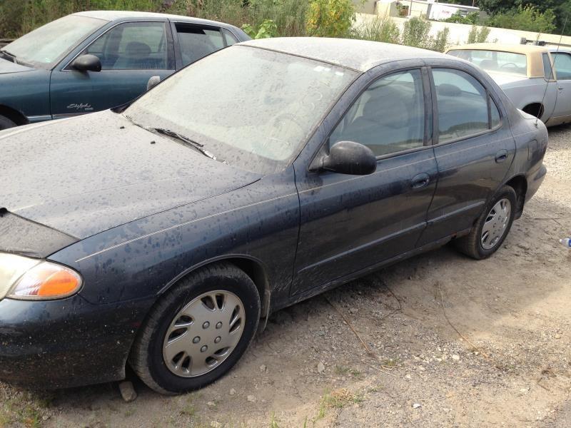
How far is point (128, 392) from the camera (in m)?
2.797
